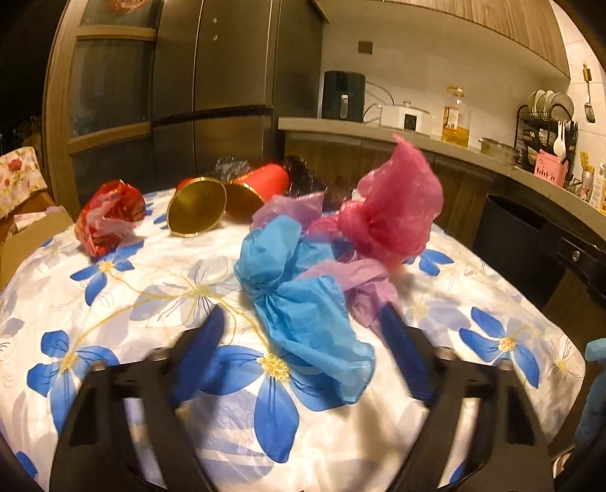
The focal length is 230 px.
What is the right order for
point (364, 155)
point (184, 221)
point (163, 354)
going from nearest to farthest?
1. point (163, 354)
2. point (184, 221)
3. point (364, 155)

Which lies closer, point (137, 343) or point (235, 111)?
point (137, 343)

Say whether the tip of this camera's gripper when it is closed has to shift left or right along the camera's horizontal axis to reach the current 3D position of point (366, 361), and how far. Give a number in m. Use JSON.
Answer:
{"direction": "right", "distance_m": 0.033}

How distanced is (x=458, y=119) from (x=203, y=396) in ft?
4.495

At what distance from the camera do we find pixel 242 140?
83.6cm

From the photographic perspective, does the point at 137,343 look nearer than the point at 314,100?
Yes

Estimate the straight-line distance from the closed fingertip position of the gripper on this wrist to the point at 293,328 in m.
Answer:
0.019

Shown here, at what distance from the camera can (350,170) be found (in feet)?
2.922

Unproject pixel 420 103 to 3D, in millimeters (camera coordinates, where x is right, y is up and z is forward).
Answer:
(708, 854, 1063)

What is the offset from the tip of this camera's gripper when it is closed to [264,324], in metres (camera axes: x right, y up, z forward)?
(-0.025, -0.018, 0.023)

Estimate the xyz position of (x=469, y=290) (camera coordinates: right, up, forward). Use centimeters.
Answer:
(18.3, -4.7, 20.4)

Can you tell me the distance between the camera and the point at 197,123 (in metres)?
0.852

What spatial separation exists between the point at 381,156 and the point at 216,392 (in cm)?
91.0

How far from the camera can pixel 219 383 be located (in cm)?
11.6

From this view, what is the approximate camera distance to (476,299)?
0.633 ft

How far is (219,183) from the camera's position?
26.0 cm

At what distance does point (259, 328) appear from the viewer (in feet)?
0.520

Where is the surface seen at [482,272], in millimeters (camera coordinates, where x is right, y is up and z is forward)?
(251, -34, 252)

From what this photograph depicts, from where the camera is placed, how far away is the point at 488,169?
2.210ft

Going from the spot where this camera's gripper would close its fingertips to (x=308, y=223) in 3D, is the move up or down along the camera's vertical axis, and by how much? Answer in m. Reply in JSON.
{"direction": "up", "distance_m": 0.057}

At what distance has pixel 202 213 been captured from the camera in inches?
11.08

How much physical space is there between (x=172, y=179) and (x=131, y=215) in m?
0.991

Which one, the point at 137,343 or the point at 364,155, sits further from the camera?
the point at 364,155

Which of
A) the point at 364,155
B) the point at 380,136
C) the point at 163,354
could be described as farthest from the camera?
the point at 364,155

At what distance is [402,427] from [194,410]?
0.121 m

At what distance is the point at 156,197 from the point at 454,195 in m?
0.991

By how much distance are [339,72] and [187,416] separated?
1.338m
